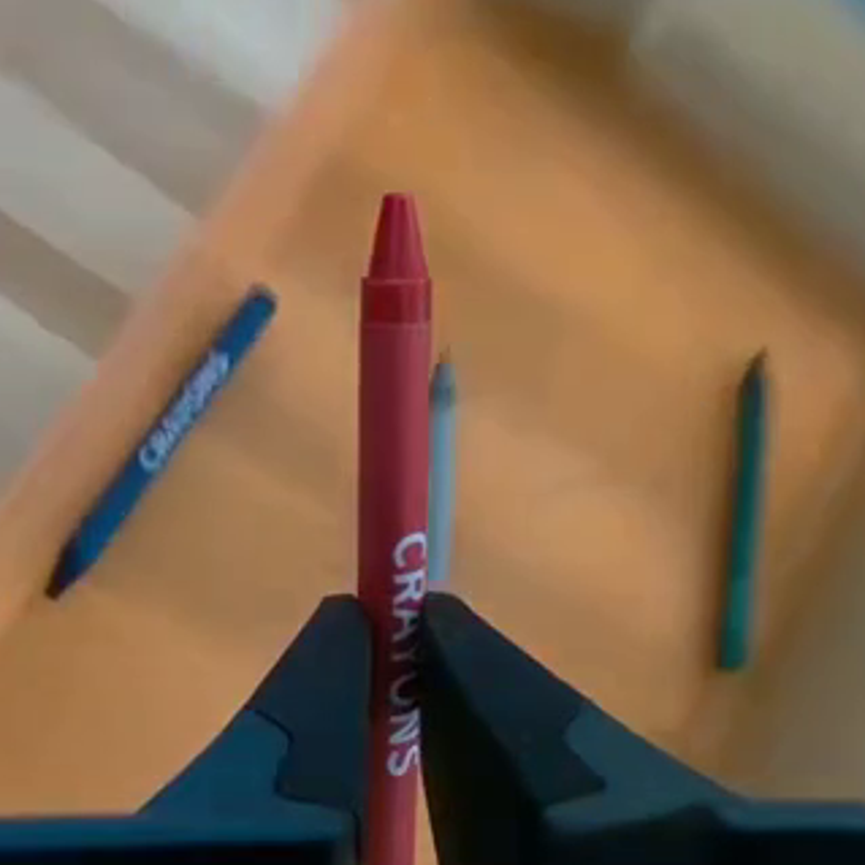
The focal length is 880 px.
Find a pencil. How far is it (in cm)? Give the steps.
Pixel: (752, 386)
Endpoints: (734, 669), (758, 352)
Apparent size = √((758 − 734)² + (669 − 352)²) = 318 px
Real size ≈ 9.0 cm
Distance from the camera = focal length × real size / apparent size = 880 × 9.0 / 318 = 24.9 cm
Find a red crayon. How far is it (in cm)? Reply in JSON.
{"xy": [397, 280], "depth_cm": 8.9}
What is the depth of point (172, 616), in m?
0.21
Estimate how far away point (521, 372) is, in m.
0.24
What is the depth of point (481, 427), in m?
0.23
